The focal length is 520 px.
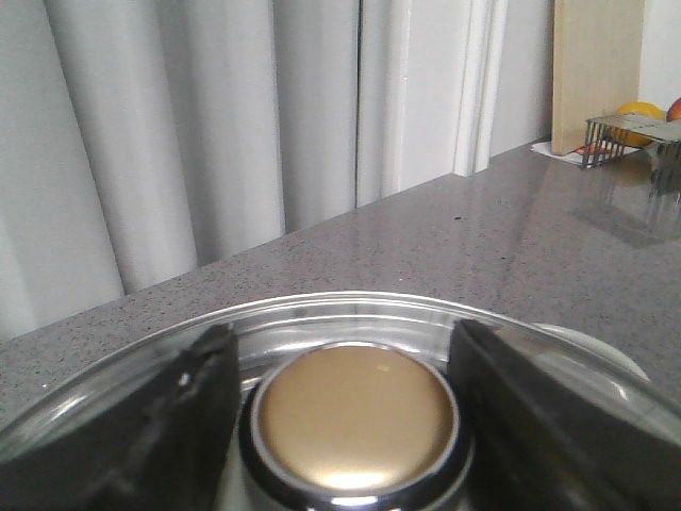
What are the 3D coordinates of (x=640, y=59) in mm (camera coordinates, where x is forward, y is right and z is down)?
(1030, 581, -340)

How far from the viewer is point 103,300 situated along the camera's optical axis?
49.4cm

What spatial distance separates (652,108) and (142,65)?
87.4cm

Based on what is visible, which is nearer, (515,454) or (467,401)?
(515,454)

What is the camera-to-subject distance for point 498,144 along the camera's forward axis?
2.824 feet

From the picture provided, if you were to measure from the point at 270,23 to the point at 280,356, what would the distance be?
396 millimetres

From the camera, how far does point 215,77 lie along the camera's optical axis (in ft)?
1.744

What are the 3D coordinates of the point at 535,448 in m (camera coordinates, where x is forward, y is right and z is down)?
(0.069, 0.025, 0.028)

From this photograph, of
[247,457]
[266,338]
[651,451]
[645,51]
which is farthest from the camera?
[645,51]

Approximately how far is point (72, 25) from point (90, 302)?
0.785 feet

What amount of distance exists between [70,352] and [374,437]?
379 mm

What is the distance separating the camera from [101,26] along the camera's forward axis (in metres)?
0.427

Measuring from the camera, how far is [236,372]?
0.105 m

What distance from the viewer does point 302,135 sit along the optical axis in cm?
62.9

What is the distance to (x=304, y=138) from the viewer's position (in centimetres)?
63.1

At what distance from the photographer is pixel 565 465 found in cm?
6.1

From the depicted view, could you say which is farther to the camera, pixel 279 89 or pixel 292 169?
pixel 292 169

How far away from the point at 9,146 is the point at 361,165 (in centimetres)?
40.0

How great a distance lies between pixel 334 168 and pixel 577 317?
0.333 meters

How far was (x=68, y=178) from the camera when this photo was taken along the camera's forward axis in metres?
0.436

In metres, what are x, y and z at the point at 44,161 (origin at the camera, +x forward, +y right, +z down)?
(0.417, -0.234, -0.057)

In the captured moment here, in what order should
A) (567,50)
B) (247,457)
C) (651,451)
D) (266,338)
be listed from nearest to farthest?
(651,451) < (247,457) < (266,338) < (567,50)

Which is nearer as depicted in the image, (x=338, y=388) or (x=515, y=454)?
(x=515, y=454)
